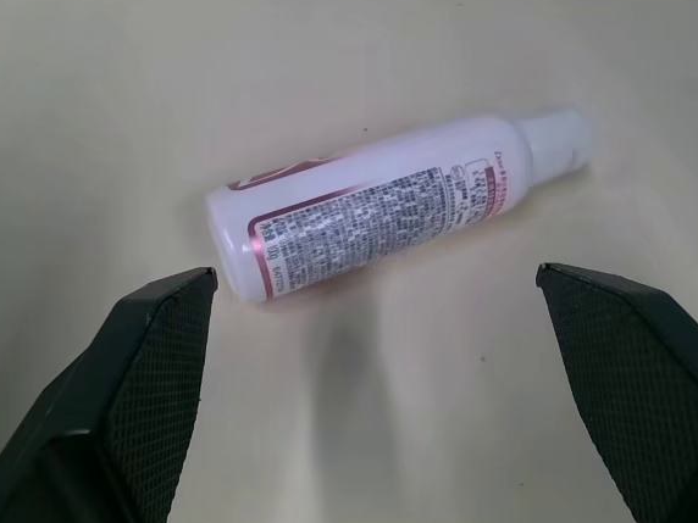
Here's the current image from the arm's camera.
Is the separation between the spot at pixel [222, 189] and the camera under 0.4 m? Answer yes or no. Yes.
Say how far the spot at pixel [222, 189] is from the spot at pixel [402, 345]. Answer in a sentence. The segment joining the spot at pixel [222, 189] and the spot at pixel [402, 345] has a length of 0.08 m.
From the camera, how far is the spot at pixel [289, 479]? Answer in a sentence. In this image, the depth of the spot at pixel [289, 479] is roughly 0.14 m.
